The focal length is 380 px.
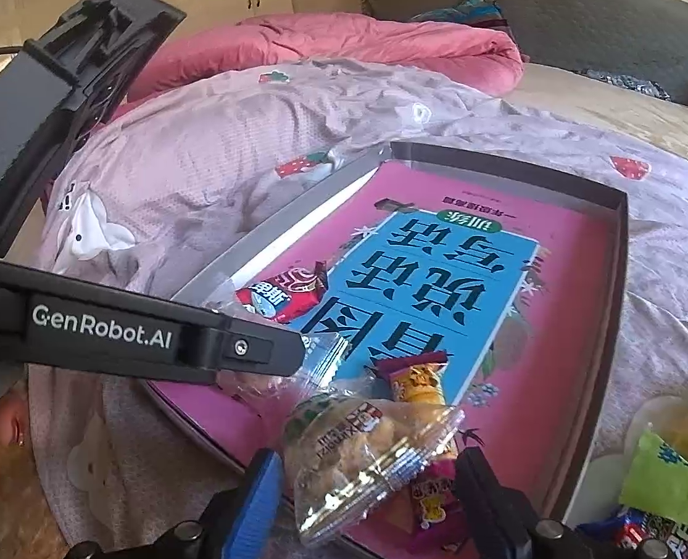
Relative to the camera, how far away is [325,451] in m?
0.117

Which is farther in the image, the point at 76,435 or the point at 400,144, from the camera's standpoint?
the point at 400,144

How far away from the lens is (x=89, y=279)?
0.315 m

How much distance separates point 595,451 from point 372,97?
0.517 metres

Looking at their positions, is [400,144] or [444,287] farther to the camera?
[400,144]

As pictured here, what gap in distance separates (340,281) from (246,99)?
36.5 centimetres

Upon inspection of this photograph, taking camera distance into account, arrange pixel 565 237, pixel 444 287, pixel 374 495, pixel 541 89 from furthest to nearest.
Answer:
pixel 541 89 → pixel 565 237 → pixel 444 287 → pixel 374 495

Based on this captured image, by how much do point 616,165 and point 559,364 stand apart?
351mm

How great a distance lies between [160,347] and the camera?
0.080 metres

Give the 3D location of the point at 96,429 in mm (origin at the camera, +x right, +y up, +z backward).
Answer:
(-158, -83, -186)

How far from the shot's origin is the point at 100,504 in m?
0.153

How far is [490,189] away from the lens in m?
0.307

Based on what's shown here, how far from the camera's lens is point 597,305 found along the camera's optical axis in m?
0.188

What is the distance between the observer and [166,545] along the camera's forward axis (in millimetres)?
62

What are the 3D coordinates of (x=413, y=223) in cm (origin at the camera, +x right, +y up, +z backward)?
(5.2, 4.4, -28.5)

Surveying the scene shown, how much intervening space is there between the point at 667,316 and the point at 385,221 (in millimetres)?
215

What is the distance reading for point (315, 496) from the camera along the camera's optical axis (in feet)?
0.348

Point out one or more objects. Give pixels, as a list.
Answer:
- clear snack packet (358,463)
